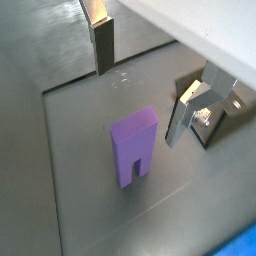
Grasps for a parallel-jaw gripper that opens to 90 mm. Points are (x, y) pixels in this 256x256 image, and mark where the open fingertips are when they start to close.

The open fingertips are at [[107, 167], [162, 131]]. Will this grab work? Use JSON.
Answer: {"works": true}

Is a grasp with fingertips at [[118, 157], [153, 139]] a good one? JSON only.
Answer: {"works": false, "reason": "too_narrow"}

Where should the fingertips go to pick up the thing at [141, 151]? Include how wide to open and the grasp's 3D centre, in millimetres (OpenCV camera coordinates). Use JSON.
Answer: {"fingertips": [[102, 155], [159, 124]], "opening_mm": 80, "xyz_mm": [9, 10, 201]}

